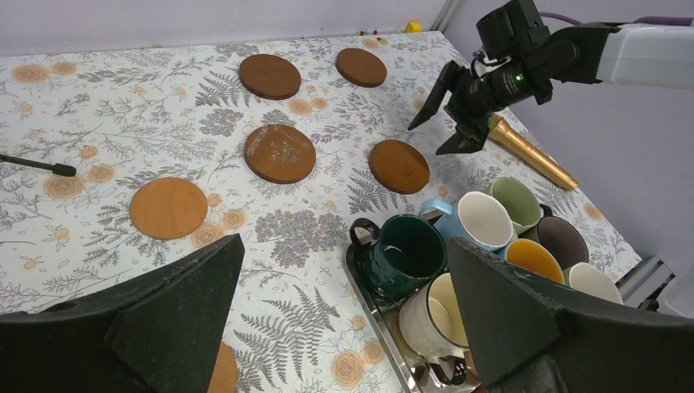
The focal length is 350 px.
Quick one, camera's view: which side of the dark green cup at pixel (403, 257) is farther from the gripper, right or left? Right.
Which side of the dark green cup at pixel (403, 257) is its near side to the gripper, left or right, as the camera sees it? Left.
